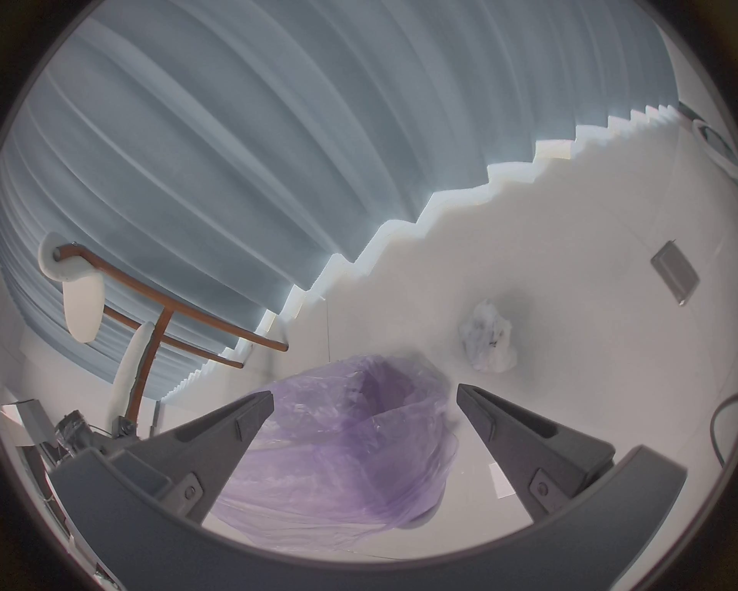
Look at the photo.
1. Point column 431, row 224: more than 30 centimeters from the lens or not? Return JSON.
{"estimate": true}
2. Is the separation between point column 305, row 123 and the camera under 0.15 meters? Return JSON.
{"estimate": false}
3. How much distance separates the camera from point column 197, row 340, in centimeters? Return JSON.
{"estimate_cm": 75.2}
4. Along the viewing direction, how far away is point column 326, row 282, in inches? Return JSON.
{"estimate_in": 27.2}
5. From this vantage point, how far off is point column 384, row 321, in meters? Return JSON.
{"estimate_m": 0.479}
